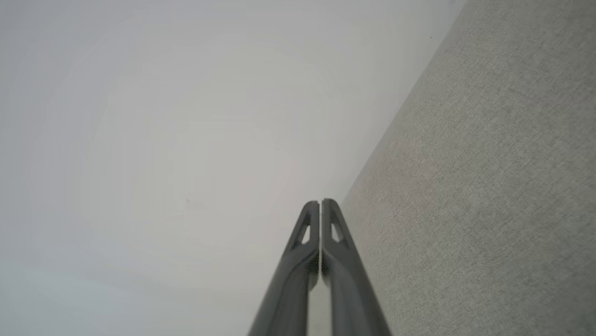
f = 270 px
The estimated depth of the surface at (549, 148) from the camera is 0.15 m.
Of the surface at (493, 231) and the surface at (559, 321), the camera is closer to the surface at (559, 321).
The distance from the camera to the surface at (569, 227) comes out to 0.13 m.
